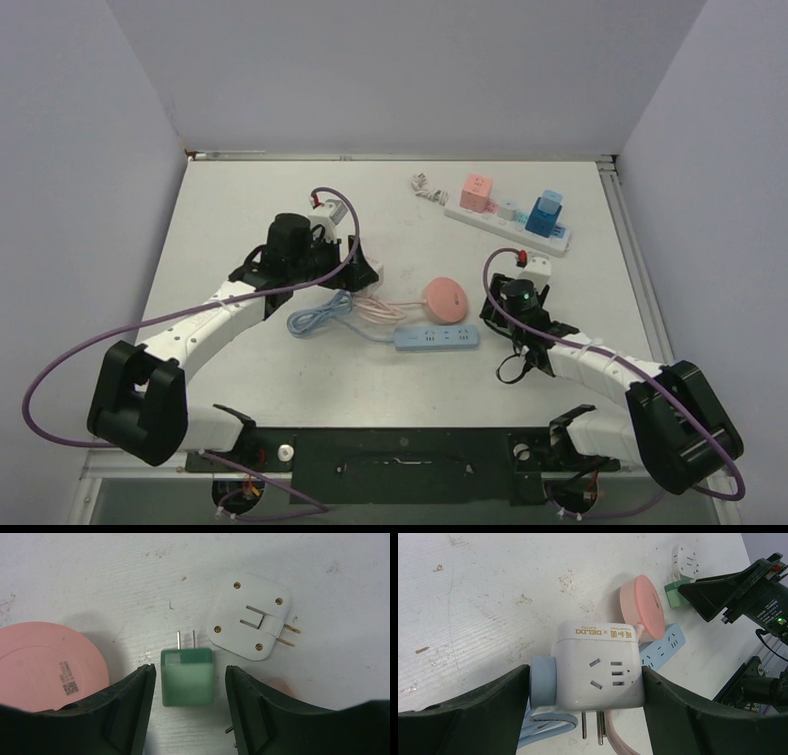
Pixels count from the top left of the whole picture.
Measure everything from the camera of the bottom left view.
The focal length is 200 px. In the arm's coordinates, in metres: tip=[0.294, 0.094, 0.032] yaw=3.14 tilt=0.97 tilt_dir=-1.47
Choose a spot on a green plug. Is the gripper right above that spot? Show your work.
Green plug: pixel (186, 678)
Where the gripper would land: (190, 668)
Error right in the image ≈ -0.003 m
Error up in the image ≈ -0.008 m
Image right, in the arm's axes = (cos(yaw), sin(yaw)) = (cos(3.14), sin(3.14)) = (-1.000, 0.002)
Image up, in the arm's axes = (-sin(yaw), cos(yaw)) = (-0.002, -1.000)
Move = error right * image right + error up * image up = -0.003 * (-1.000, 0.002) + (-0.008) * (-0.002, -1.000) = (0.003, 0.008) m
Goal = tip + move = (0.294, 0.094) + (0.003, 0.008) = (0.297, 0.102) m
Length of the move = sqrt(0.003^2 + 0.008^2) = 0.009 m
Lined up (within 0.02 m)? 0.009 < 0.02, so yes
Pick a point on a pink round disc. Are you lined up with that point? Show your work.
Pink round disc: pixel (41, 664)
Where the gripper would land: (190, 668)
Error right in the image ≈ -0.113 m
Error up in the image ≈ 0.002 m
Image right, in the arm's axes = (cos(yaw), sin(yaw)) = (cos(3.14), sin(3.14)) = (-1.000, 0.002)
Image up, in the arm's axes = (-sin(yaw), cos(yaw)) = (-0.002, -1.000)
Move = error right * image right + error up * image up = -0.113 * (-1.000, 0.002) + 0.002 * (-0.002, -1.000) = (0.113, -0.002) m
Goal = tip + move = (0.294, 0.094) + (0.113, -0.002) = (0.407, 0.092) m
Length of the move = sqrt(0.113^2 + (-0.002)^2) = 0.113 m
Lined up (within 0.02 m)? 0.113 >= 0.02, so no
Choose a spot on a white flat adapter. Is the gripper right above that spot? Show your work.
White flat adapter: pixel (250, 621)
Where the gripper would land: (190, 668)
Error right in the image ≈ 0.048 m
Error up in the image ≈ 0.037 m
Image right, in the arm's axes = (cos(yaw), sin(yaw)) = (cos(3.14), sin(3.14)) = (-1.000, 0.002)
Image up, in the arm's axes = (-sin(yaw), cos(yaw)) = (-0.002, -1.000)
Move = error right * image right + error up * image up = 0.048 * (-1.000, 0.002) + 0.037 * (-0.002, -1.000) = (-0.048, -0.037) m
Goal = tip + move = (0.294, 0.094) + (-0.048, -0.037) = (0.246, 0.057) m
Length of the move = sqrt((-0.048)^2 + (-0.037)^2) = 0.061 m
Lined up (within 0.02 m)? 0.061 >= 0.02, so no
